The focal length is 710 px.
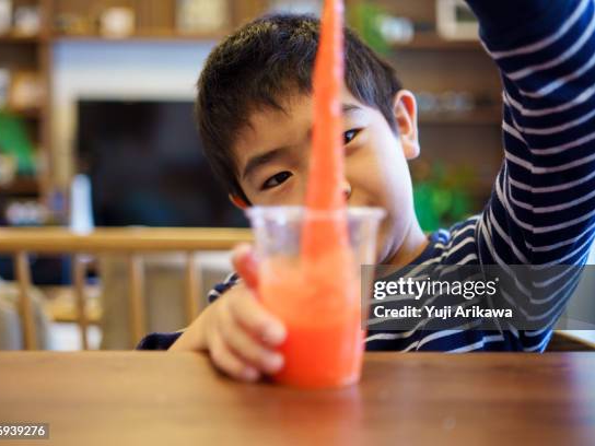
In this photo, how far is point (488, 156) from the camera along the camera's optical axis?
15.3ft

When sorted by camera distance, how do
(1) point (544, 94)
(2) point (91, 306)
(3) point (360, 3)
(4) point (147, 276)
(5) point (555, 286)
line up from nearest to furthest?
1. (1) point (544, 94)
2. (5) point (555, 286)
3. (4) point (147, 276)
4. (2) point (91, 306)
5. (3) point (360, 3)

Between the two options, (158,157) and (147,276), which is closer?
(147,276)

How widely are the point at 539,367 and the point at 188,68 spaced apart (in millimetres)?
4425

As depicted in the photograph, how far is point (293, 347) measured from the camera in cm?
41

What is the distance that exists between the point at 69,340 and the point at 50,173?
6.03ft

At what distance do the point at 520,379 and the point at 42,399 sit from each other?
0.91 ft

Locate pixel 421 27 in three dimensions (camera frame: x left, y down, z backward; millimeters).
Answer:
(-779, -1225, -4473)

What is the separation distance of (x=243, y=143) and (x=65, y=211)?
3.84 meters

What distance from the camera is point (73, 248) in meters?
1.65

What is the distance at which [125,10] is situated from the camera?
181 inches

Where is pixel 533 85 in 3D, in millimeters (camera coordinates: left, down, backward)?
(-184, -107, -555)

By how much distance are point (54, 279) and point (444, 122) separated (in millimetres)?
2664

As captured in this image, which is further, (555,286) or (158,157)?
(158,157)

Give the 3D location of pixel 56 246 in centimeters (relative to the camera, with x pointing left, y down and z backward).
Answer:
(56, 5, -165)

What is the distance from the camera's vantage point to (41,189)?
454cm

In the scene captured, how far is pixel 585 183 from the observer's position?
2.11ft

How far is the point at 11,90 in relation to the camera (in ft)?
15.0

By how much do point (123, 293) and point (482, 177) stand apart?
126 inches

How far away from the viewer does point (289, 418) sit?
366 millimetres

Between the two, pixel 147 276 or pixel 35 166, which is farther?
pixel 35 166

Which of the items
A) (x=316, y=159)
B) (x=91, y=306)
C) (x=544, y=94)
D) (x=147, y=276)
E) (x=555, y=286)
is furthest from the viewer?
(x=91, y=306)

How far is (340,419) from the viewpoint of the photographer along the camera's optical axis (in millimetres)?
365
